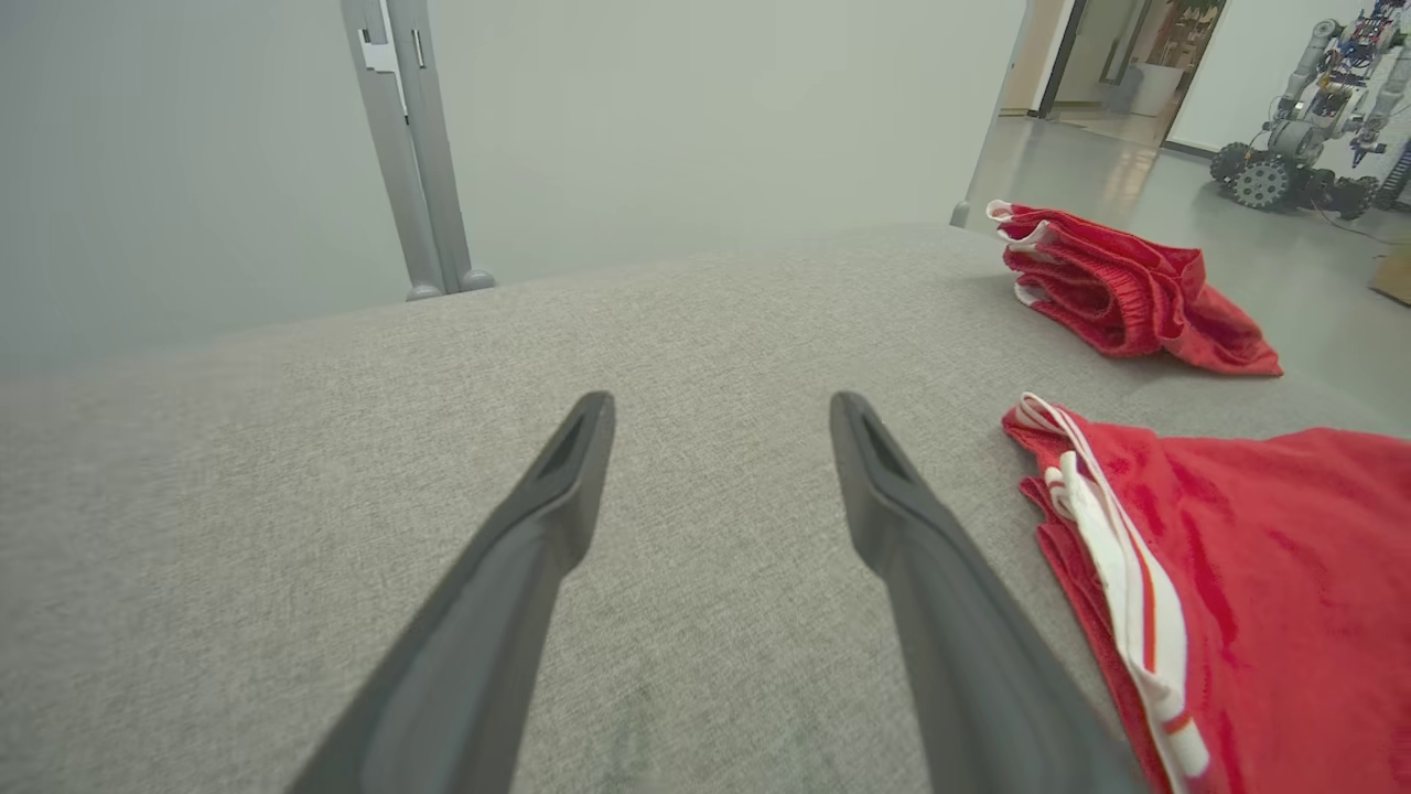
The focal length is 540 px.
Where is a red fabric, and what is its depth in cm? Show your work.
Pixel: (1133, 299)
Edges: (1119, 356), (1150, 243)
Span in the image = √((1150 - 1119)² + (356 - 243)²) = 117 px
Physical span ≈ 7.2 cm
Depth = focal length · physical span / span in the image = 540 · 7.2 / 117 = 33.2 cm
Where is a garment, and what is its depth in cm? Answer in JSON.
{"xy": [1227, 544], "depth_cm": 19.6}
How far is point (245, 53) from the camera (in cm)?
44.8
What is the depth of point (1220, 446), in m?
0.235
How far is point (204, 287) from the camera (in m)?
0.516
